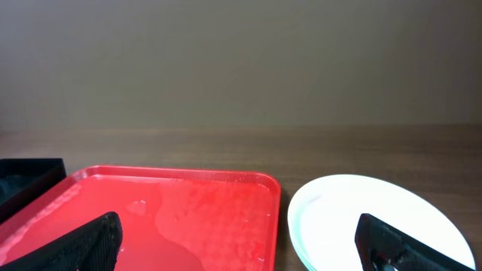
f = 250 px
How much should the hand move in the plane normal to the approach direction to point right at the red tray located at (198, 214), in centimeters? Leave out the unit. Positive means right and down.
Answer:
[-6.1, 18.5]
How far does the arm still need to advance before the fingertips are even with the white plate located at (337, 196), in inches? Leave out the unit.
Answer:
8.2
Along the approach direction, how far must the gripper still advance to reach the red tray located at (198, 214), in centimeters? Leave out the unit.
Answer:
20.5
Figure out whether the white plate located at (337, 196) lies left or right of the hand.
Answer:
right
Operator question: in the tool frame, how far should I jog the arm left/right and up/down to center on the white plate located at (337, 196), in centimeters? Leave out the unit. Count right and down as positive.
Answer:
[13.8, 15.3]
